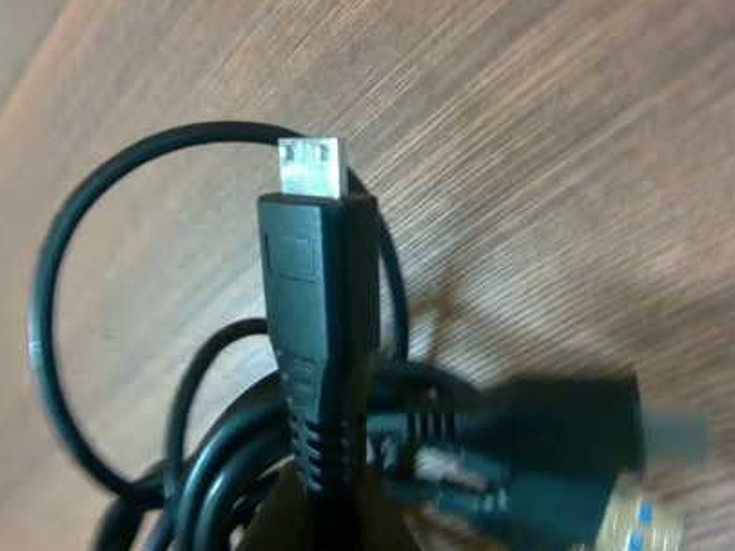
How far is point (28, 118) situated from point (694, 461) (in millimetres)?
424

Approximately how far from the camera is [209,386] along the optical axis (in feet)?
0.886

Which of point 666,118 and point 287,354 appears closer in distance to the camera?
point 287,354

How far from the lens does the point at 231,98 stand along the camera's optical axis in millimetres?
269

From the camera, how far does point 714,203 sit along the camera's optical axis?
6.33 inches

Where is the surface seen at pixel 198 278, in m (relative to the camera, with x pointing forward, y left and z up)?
(0.279, 0.082, -0.001)

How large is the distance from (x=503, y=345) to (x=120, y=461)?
226mm

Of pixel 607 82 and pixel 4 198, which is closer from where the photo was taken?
pixel 607 82

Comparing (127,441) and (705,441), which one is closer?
(705,441)

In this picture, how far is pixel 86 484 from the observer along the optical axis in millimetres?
329

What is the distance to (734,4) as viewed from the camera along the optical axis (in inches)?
6.30

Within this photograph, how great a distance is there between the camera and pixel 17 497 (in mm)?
376

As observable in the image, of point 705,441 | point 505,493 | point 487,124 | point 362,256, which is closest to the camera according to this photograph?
point 362,256

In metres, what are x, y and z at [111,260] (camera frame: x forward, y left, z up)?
(0.322, 0.144, 0.009)

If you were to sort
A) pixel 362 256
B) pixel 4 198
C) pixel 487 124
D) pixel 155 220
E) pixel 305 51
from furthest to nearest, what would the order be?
pixel 4 198
pixel 155 220
pixel 305 51
pixel 487 124
pixel 362 256

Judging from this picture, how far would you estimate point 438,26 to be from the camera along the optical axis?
0.689 feet

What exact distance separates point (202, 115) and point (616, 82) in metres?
0.187

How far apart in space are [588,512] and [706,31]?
12.9 centimetres

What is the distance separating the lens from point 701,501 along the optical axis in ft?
0.524

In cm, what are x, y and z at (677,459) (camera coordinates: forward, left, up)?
(16.3, -8.3, -5.0)

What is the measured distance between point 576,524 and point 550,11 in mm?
149

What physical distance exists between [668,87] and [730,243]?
0.152 feet

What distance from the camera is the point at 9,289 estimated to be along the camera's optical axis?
0.393 metres
